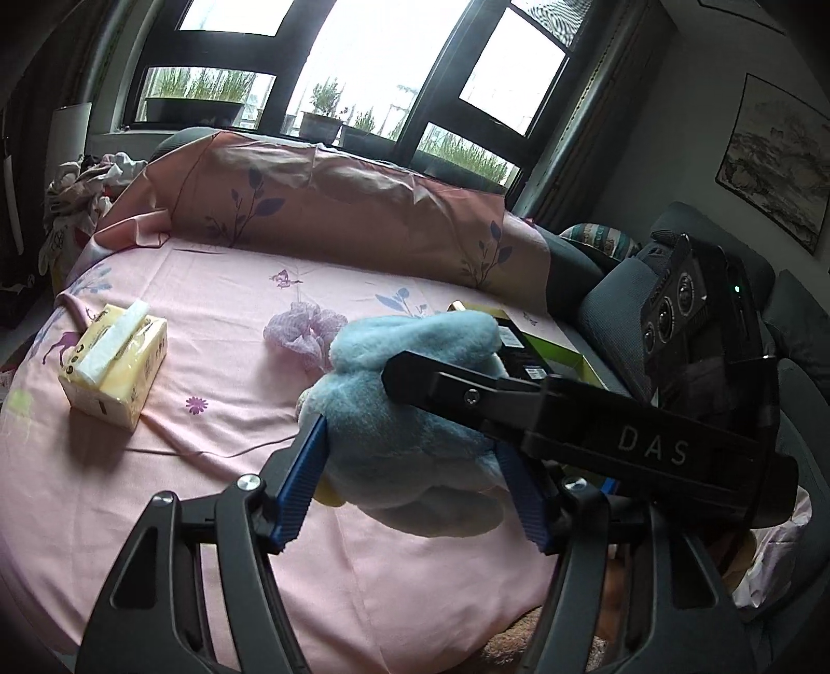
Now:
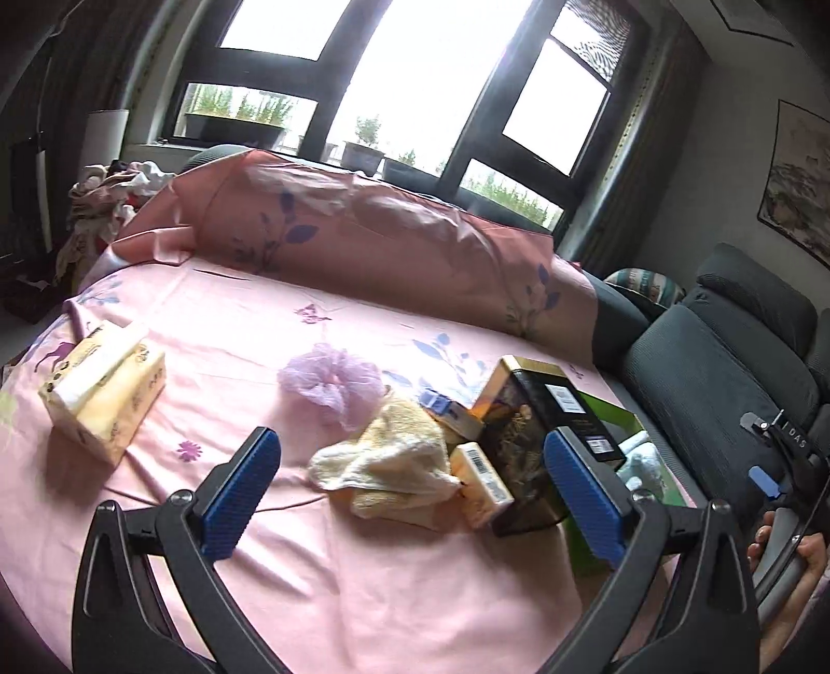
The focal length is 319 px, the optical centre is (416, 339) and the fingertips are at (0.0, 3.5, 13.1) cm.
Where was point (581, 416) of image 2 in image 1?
[520, 349]
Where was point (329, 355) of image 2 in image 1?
[305, 312]
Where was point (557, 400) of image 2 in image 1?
[501, 338]
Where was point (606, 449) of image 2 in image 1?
[542, 376]
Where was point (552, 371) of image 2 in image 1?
[498, 315]
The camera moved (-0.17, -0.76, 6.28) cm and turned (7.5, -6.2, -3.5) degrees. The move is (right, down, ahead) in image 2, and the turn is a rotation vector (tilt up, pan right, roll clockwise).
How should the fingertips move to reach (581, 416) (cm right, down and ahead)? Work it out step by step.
In image 1: (520, 349)
Lens distortion: too large to triangulate
Depth ≈ 26.2 cm
Right of the camera ≈ 15.4 cm
Down from the camera ≈ 7.1 cm
Offset = (right, down, depth) - fingertips = (15.4, 7.1, 26.2) - (0.0, 3.5, 13.1) = (15.4, 3.6, 13.1) cm
Would closing now pinch that exact spot? no
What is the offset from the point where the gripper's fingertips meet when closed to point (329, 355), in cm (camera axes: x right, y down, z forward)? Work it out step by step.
In image 1: (305, 312)
Lens distortion: too large to triangulate
Depth ≈ 33.2 cm
Right of the camera = (x - centre x) * depth / focal length = (329 - 416) * 33.2 / 319 = -9.1 cm
Down from the camera = (y - centre y) * depth / focal length = (355 - 339) * 33.2 / 319 = 1.7 cm
Offset = (right, down, depth) - fingertips = (-9.1, 1.7, 33.2) - (0.0, 3.5, 13.1) = (-9.1, -1.8, 20.1) cm
Would closing now pinch that exact spot? no
